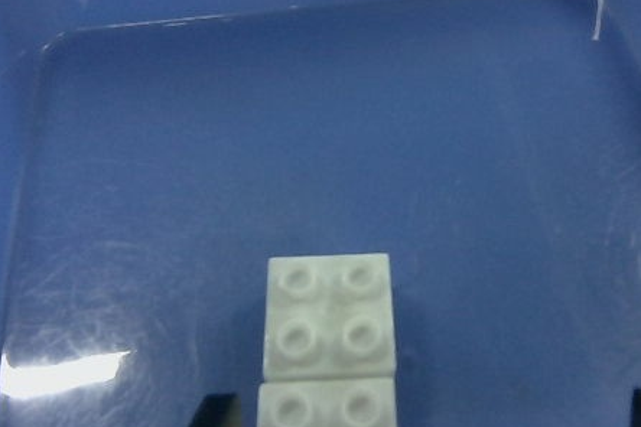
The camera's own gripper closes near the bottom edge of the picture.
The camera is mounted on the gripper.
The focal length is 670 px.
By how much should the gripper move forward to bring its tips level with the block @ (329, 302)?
1.7 cm
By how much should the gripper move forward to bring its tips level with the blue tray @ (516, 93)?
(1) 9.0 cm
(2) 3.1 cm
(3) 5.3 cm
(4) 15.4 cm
1
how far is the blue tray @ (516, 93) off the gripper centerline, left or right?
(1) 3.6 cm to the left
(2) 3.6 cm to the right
2
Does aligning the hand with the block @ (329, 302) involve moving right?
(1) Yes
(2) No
2
